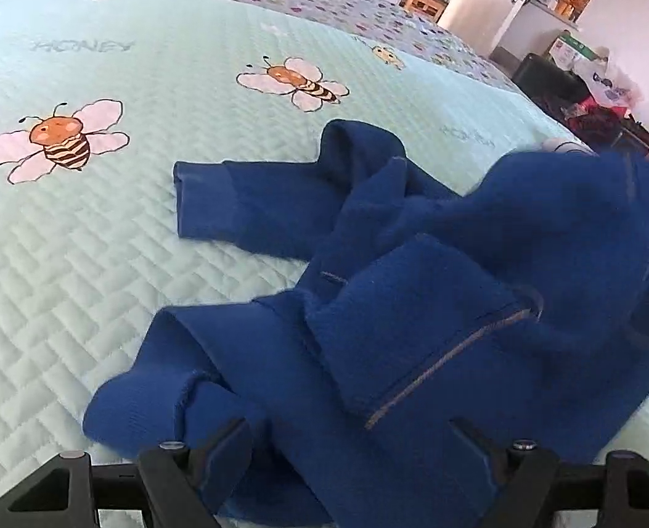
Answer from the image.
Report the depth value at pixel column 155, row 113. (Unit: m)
0.403 m.

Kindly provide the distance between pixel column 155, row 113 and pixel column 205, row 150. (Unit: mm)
75 mm.

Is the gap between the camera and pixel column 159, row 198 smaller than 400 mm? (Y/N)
Y.

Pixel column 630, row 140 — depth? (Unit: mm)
1382 mm.

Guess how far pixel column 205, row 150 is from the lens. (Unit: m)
0.386 m.

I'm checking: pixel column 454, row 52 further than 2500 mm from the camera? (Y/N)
N.

